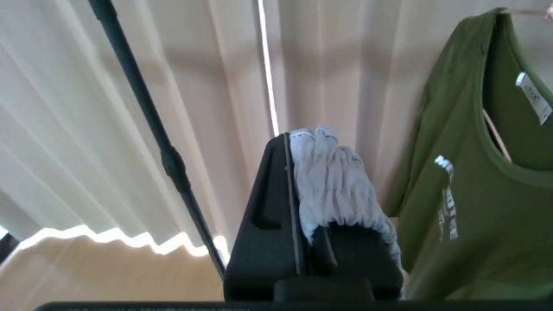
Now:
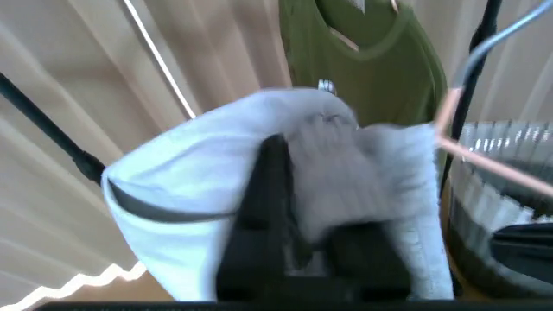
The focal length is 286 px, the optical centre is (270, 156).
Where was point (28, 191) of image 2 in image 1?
[106, 147]
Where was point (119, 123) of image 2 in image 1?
[205, 118]
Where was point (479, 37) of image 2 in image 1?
out of view
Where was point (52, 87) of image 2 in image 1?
[162, 69]
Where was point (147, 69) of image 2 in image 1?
[252, 78]
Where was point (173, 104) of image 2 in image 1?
[262, 118]
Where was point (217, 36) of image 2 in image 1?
[332, 67]
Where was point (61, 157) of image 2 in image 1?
[144, 130]
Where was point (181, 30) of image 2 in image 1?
[300, 51]
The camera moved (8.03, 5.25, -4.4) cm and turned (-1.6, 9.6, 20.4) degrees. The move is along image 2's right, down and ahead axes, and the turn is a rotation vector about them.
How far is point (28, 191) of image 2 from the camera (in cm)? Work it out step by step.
Same point in image 1: (106, 147)
Lens distortion: small
Corrected for the turn = (106, 147) rotated by (1.6, -9.6, -20.4) degrees = (43, 211)
Disparity in y = 211 - 191 = 20 px
Pixels from centre = 211 - 156 = 55 px
Depth = (focal length · move down - pixels from centre · move ahead) / disparity = (286 · 5.25 - 55 · (-4.4)) / 20 = (1501.5 - (-242)) / 20 = 1743.5 / 20 = 87.2 cm
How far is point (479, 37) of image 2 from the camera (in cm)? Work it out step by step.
Same point in image 1: out of view, so can't triangulate
Depth ≈ 47.6 cm
